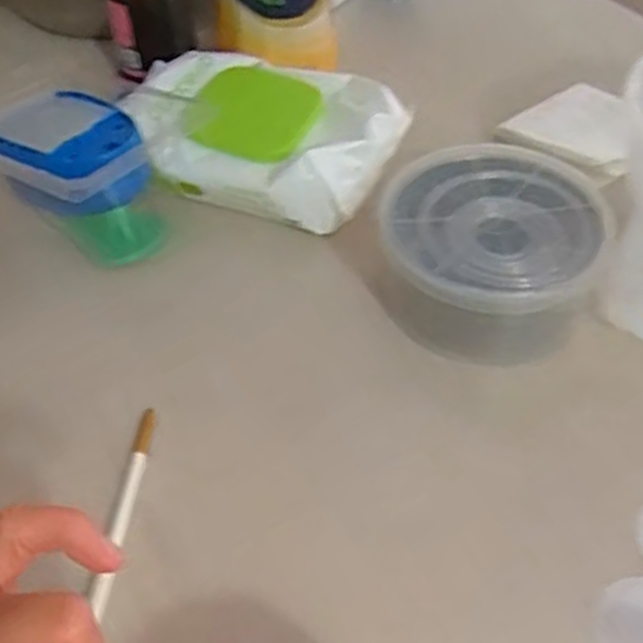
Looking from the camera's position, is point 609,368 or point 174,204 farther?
point 174,204

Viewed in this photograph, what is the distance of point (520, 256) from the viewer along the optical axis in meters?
0.422

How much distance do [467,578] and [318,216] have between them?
22.8 cm

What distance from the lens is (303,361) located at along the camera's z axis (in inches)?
17.53

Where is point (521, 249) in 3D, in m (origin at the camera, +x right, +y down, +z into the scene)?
(0.102, -0.037, 0.425)

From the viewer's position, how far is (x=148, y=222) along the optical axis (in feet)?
1.715

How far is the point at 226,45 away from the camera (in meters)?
0.584

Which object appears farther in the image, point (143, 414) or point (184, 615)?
point (143, 414)

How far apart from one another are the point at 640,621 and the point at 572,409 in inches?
4.27

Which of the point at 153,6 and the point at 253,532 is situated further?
the point at 153,6

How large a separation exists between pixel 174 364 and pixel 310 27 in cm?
27.3

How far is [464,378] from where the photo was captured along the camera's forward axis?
44.1 cm

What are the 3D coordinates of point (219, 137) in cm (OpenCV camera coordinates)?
(-6.4, -11.6, 51.2)

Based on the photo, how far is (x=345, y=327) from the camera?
45.7 cm

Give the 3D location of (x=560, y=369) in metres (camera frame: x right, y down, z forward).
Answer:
(0.126, 0.025, 0.441)

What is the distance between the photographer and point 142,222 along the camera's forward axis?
522 millimetres

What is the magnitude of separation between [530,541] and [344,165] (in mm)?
234

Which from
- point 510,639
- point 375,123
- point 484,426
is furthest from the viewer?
point 375,123

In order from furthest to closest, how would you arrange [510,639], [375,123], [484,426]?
[375,123], [484,426], [510,639]

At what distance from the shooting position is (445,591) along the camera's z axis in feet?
1.173

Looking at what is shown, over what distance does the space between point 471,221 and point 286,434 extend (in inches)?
5.83

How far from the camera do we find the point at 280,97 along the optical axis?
527 mm

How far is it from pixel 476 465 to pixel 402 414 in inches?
1.76
